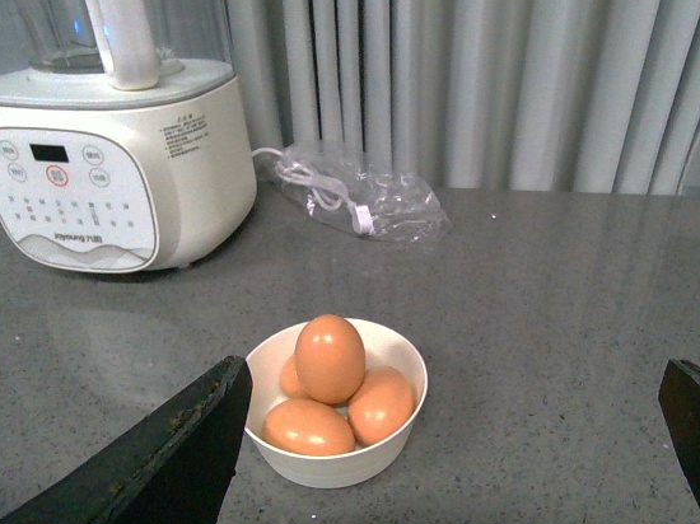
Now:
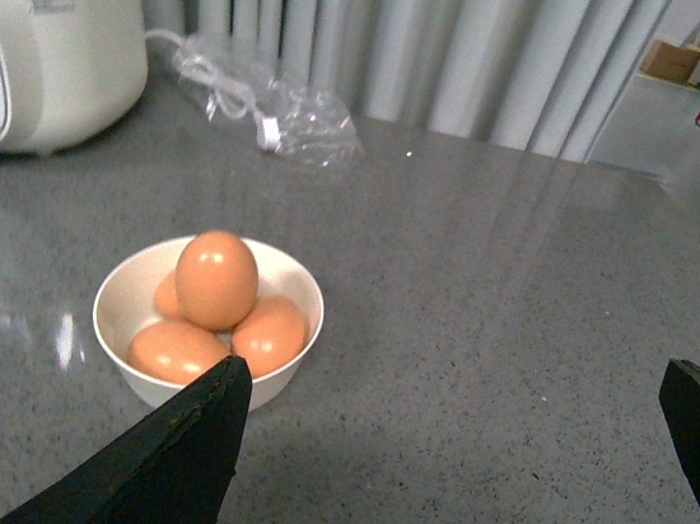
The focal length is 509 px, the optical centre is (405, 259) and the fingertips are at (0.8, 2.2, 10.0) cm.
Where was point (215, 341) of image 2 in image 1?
[334, 414]
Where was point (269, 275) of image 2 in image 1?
[374, 348]
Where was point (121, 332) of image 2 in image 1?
[255, 413]
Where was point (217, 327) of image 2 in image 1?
[334, 401]
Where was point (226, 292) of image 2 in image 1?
[338, 368]
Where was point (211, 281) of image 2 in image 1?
[325, 360]
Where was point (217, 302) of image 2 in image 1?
[331, 378]
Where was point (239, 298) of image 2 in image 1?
[350, 372]
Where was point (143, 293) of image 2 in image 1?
[270, 377]
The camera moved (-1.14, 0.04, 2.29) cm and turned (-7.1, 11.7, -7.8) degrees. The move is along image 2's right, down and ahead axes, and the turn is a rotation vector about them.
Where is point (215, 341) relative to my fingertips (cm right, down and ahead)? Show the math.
Same point in image 1: (334, 414)
Lens distortion: small
Without the rotation = (334, 414) rotated by (7.1, -11.7, 7.8) degrees = (210, 335)
Shift in y = 335 − 341 = -6 px, too small to triangulate
Estimated depth ≈ 26.8 cm
Right of the camera = (x − centre x) × depth ÷ focal length = (215 − 405) × 26.8 ÷ 509 = -10.0 cm
Down from the camera = (y − centre y) × depth ÷ focal length = (341 − 259) × 26.8 ÷ 509 = 4.3 cm
Offset = (right, down, depth) − fingertips = (-10.0, 4.3, 26.8) − (0.8, 2.2, 10.0) = (-10.8, 2.1, 16.8) cm
If I closed now, would that point be between the fingertips? no
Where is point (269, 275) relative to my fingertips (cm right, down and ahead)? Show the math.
Same point in image 1: (374, 348)
Lens distortion: small
Without the rotation = (374, 348) rotated by (7.1, -11.7, 7.8) degrees = (260, 274)
Shift in x = 260 − 269 = -9 px, too small to triangulate
Estimated depth ≈ 32.6 cm
Right of the camera = (x − centre x) × depth ÷ focal length = (269 − 405) × 32.6 ÷ 509 = -8.7 cm
Down from the camera = (y − centre y) × depth ÷ focal length = (275 − 259) × 32.6 ÷ 509 = 1.0 cm
Offset = (right, down, depth) − fingertips = (-8.7, 1.0, 32.6) − (0.8, 2.2, 10.0) = (-9.5, -1.2, 22.6) cm
If I closed now, would that point be between the fingertips? no
